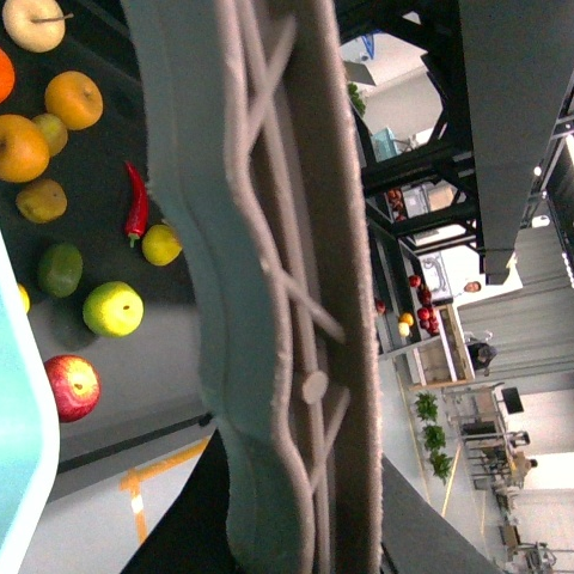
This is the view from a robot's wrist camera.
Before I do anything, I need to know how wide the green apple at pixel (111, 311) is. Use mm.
81 mm
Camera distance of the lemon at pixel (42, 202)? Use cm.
60.4 cm
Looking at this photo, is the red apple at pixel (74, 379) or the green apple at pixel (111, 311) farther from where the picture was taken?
the green apple
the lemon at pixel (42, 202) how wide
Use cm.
5.9 cm
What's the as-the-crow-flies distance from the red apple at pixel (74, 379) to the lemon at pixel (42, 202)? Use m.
0.229 m
